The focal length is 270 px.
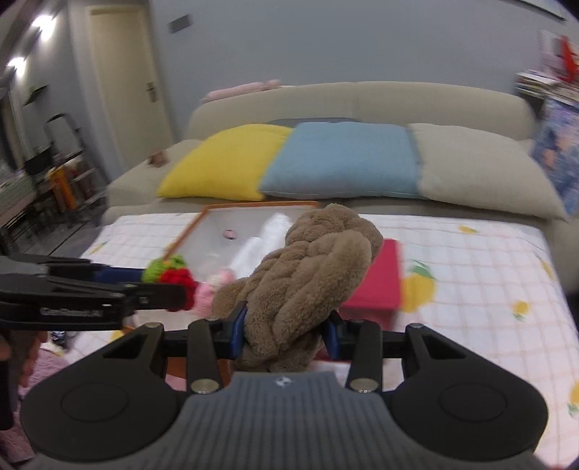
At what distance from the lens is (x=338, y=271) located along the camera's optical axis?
104 mm

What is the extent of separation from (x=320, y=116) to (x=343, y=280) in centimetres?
127.5

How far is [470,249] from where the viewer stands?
0.447 meters

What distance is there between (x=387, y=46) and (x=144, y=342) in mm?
1529

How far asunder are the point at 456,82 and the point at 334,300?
59.98 inches

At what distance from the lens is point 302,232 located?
14.6cm

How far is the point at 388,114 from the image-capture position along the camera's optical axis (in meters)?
1.083

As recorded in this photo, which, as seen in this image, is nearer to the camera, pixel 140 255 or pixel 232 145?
pixel 140 255

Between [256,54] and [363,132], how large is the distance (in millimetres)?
990

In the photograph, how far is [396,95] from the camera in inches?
41.32

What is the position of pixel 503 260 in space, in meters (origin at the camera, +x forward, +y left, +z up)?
(0.401, -0.427, -0.030)

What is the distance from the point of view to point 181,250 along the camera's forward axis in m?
0.426

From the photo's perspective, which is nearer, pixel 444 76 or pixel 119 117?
pixel 444 76

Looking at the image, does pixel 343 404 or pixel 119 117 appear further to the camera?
pixel 119 117

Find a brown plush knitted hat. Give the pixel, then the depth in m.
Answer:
(311, 275), 0.116 m

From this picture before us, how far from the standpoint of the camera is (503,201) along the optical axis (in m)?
0.483

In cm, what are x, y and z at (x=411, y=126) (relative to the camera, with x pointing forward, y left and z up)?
(78.6, -43.0, 40.2)

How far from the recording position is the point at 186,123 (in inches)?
66.02
